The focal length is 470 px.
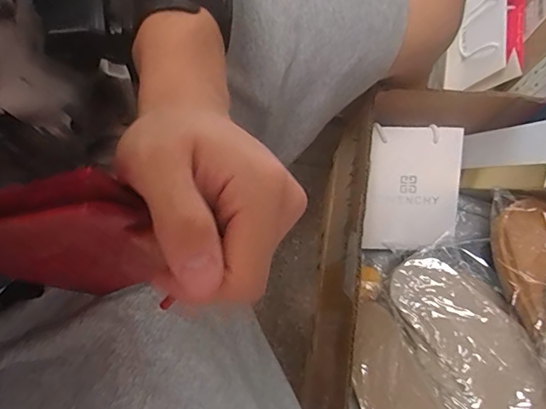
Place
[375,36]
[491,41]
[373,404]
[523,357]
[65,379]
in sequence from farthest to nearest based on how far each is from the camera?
[491,41]
[373,404]
[523,357]
[375,36]
[65,379]

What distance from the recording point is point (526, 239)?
0.530m

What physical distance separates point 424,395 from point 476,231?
0.271m

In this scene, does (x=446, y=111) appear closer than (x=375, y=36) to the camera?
No

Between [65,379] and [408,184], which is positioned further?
[408,184]

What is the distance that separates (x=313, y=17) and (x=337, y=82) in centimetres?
7.3

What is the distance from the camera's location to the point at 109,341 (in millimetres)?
344

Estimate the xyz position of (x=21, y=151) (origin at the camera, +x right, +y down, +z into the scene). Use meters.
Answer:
(-0.151, -0.032, 0.287)

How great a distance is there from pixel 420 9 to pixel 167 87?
1.190ft

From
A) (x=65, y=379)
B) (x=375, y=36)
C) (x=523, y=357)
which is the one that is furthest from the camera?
(x=523, y=357)

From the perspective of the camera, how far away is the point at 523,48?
2.811 feet

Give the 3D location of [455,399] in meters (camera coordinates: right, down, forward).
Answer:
(0.209, 0.224, 0.524)

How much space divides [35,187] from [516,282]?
50.4cm

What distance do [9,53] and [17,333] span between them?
7.48 inches

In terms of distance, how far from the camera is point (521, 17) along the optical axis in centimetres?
87.4

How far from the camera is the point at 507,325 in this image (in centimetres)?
52.6

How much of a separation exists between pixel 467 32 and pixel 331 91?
60.5 centimetres

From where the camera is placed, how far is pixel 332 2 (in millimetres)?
419

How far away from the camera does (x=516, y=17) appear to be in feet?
2.892

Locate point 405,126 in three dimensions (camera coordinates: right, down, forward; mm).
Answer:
(186, -109, 644)

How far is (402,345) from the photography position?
1.842ft

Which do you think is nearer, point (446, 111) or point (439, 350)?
point (439, 350)

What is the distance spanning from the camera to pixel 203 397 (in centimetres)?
35.9
